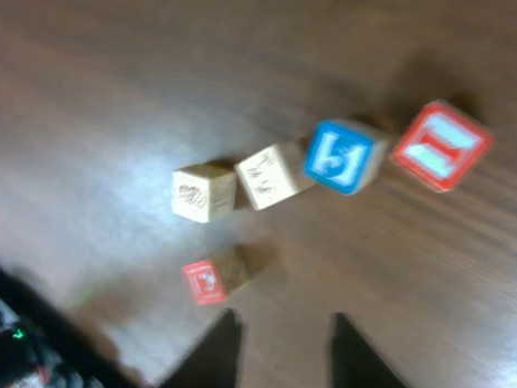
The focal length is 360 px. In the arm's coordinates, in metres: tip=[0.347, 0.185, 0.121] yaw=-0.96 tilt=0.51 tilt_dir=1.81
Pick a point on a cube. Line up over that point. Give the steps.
Cube: at (203, 181)
Where the gripper would land: (388, 210)
Error right in the image: about -0.110 m
Error up in the image: about 0.011 m
Image right, in the arm's axes = (cos(yaw), sin(yaw)) = (cos(-0.96), sin(-0.96)) = (0.574, -0.819)
Image up, in the arm's axes = (-sin(yaw), cos(yaw)) = (0.819, 0.574)
Move = error right * image right + error up * image up = -0.110 * (0.574, -0.819) + 0.011 * (0.819, 0.574) = (-0.054, 0.096) m
Goal = tip + move = (0.347, 0.185) + (-0.054, 0.096) = (0.293, 0.281) m
Distance to move = sqrt((-0.054)^2 + 0.096^2) = 0.110 m
Already lined up (within 0.02 m)? 0.110 >= 0.02, so no
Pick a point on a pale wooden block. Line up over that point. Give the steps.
Pale wooden block: at (270, 170)
Where the gripper would land: (388, 210)
Error right in the image: about -0.061 m
Error up in the image: about 0.023 m
Image right, in the arm's axes = (cos(yaw), sin(yaw)) = (cos(-0.96), sin(-0.96)) = (0.574, -0.819)
Image up, in the arm's axes = (-sin(yaw), cos(yaw)) = (0.819, 0.574)
Move = error right * image right + error up * image up = -0.061 * (0.574, -0.819) + 0.023 * (0.819, 0.574) = (-0.016, 0.063) m
Goal = tip + move = (0.347, 0.185) + (-0.016, 0.063) = (0.331, 0.248) m
Distance to move = sqrt((-0.016)^2 + 0.063^2) = 0.065 m
Already lined up (within 0.02 m)? 0.065 >= 0.02, so no
